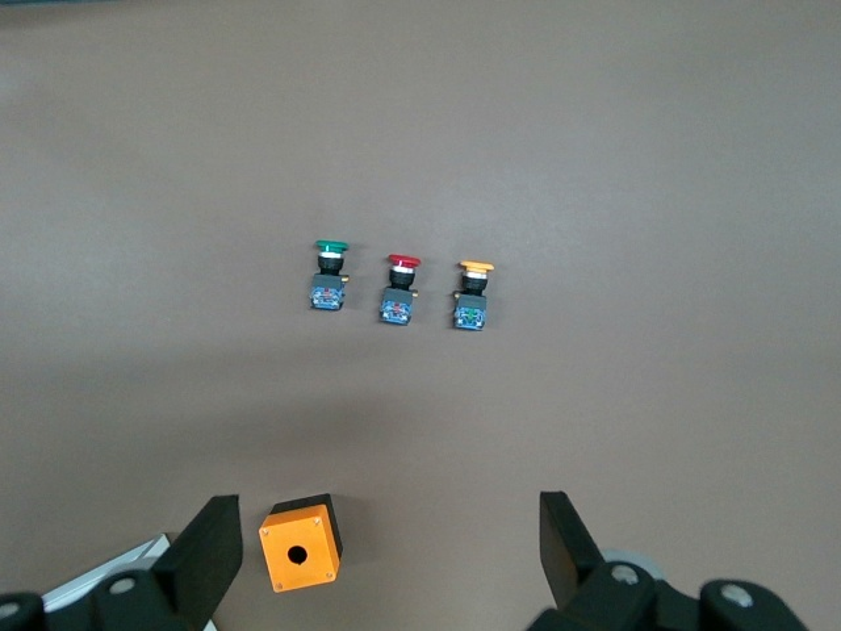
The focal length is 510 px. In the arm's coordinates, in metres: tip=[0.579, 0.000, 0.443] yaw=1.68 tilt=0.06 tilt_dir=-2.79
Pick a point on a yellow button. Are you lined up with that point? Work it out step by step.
Yellow button: pixel (473, 296)
Where the gripper would land: (416, 344)
Offset right in the image ≈ 0.066 m
Offset up in the image ≈ 0.057 m
Image right, in the arm's axes = (cos(yaw), sin(yaw)) = (cos(1.68), sin(1.68)) = (-0.109, 0.994)
Image up, in the arm's axes = (-sin(yaw), cos(yaw)) = (-0.994, -0.109)
Move = offset right × image right + offset up × image up = 0.066 × (-0.109, 0.994) + 0.057 × (-0.994, -0.109) = (-0.064, 0.059) m
Goal = tip + move = (0.579, 0.000) + (-0.064, 0.059) = (0.515, 0.059) m
Distance to move = √((-0.064)² + 0.059²) = 0.087 m
Lined up (within 0.02 m)? 0.087 ≥ 0.02, so no
